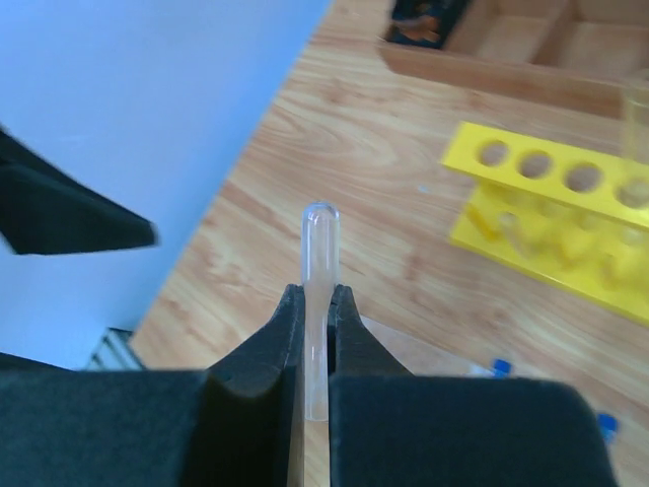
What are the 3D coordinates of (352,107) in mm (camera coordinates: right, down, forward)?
(34, -166, 529)

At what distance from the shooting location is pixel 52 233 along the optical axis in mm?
224

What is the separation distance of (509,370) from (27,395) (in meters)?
0.358

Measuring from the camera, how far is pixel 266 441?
53mm

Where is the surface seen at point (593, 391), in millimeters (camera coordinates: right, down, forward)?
(195, 107, 306)

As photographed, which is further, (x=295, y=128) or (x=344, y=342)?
(x=295, y=128)

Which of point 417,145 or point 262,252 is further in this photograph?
point 262,252

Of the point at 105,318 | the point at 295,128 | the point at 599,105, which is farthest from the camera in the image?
the point at 105,318

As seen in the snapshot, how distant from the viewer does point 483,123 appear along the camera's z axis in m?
0.425

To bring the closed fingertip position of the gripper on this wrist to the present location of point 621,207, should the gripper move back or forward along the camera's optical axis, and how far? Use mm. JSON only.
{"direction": "forward", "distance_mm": 104}

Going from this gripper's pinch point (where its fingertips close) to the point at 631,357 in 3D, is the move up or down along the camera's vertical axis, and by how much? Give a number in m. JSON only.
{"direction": "down", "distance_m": 0.063}

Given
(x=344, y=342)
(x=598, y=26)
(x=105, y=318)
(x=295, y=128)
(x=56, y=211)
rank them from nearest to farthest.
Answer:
(x=344, y=342)
(x=56, y=211)
(x=598, y=26)
(x=295, y=128)
(x=105, y=318)

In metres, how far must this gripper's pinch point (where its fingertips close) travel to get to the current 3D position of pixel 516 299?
0.262

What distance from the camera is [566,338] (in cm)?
32.6

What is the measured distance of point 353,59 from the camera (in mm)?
555

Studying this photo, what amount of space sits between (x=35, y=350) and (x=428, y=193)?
553 mm

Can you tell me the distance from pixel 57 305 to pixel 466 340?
0.527 m

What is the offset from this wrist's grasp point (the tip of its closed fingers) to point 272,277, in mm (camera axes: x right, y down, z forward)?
(-60, 21, 361)

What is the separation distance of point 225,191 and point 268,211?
9.4cm

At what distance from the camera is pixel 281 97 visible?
609 millimetres

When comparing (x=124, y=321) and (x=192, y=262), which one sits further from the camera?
(x=124, y=321)

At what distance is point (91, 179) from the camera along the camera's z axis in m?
0.550

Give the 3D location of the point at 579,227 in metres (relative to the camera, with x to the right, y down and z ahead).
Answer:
(0.201, -0.012, 0.333)

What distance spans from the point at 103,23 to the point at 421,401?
22.99 inches

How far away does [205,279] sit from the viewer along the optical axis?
0.573m

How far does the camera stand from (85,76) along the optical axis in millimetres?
501

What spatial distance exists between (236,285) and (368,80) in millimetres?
298
